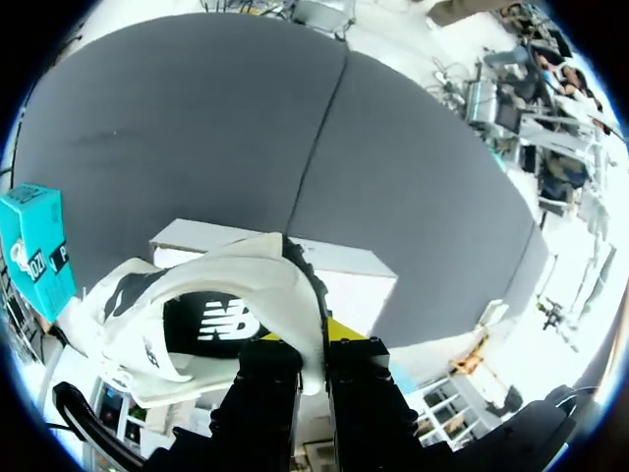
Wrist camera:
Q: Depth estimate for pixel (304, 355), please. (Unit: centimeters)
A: 8.5 centimeters
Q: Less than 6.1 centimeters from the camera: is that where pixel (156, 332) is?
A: no
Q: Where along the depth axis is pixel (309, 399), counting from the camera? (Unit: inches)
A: 79.2 inches
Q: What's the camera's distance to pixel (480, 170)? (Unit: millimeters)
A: 408 millimeters
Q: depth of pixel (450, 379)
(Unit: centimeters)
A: 295.5 centimeters
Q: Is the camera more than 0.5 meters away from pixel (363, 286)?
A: no
